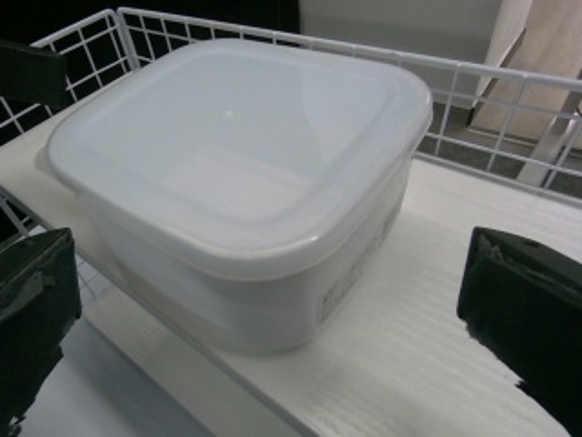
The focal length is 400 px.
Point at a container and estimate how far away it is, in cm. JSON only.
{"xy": [240, 155], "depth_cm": 13.0}
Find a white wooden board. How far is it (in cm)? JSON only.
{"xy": [431, 301], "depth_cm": 15.1}
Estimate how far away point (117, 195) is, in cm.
12.5
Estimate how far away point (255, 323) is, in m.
0.127
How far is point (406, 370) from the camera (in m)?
0.135
